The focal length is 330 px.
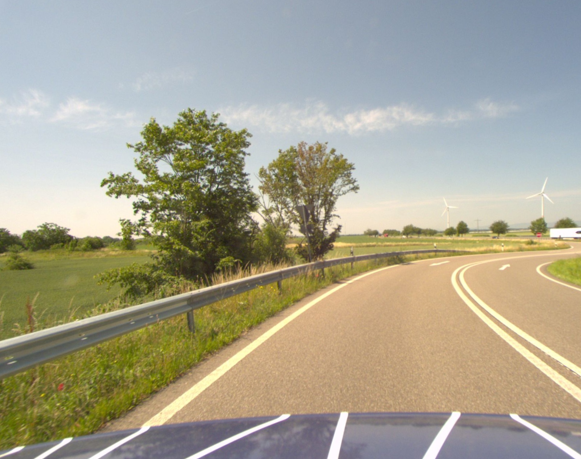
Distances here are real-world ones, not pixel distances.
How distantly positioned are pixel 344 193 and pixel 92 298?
73.6ft

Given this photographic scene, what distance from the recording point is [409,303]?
854 cm

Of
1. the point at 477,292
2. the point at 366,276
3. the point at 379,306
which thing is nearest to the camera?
the point at 379,306

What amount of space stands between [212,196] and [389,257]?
12958 millimetres

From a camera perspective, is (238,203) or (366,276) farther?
(366,276)

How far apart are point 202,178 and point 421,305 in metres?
9.68

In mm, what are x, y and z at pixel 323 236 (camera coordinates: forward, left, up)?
(22880, -2419, -473)

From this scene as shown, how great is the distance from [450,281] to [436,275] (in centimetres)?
249

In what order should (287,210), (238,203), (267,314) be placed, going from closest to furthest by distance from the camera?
(267,314), (238,203), (287,210)

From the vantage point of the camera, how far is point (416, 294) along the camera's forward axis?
993 centimetres

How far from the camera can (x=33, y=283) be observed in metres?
41.0

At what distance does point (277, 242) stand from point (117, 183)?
767 centimetres

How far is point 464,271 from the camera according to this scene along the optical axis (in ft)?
56.0

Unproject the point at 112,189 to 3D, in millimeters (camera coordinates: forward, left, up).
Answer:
(11204, 5258, 1172)

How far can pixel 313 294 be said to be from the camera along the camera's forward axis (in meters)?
10.00

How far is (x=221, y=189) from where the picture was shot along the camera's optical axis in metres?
14.6

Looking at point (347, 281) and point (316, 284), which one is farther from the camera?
point (347, 281)

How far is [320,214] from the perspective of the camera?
951 inches

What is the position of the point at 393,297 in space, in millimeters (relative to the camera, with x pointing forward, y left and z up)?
(9427, -3104, -2028)

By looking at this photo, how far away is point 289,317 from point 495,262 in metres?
22.0

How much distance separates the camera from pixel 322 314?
7.54 metres

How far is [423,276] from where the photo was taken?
49.1 ft

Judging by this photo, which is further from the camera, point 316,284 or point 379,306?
point 316,284
